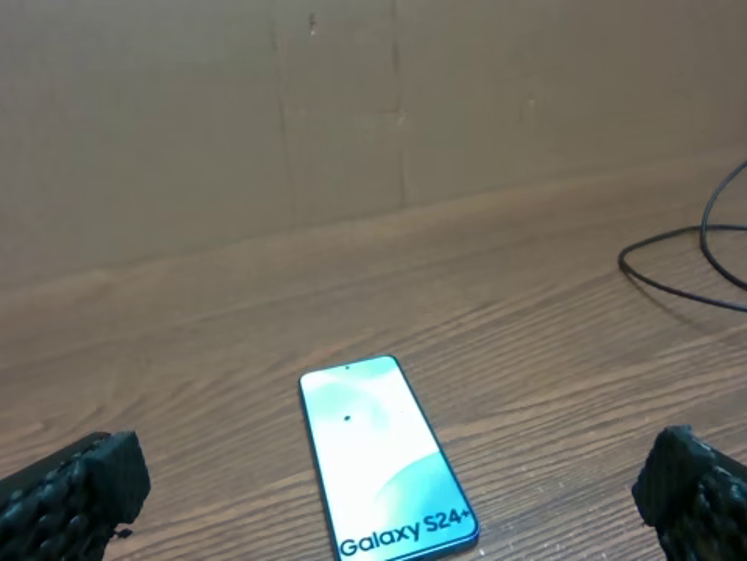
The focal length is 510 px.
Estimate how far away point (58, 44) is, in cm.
47.7
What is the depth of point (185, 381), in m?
0.390
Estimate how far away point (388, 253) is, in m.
0.561
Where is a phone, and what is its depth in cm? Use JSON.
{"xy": [399, 513], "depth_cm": 26.9}
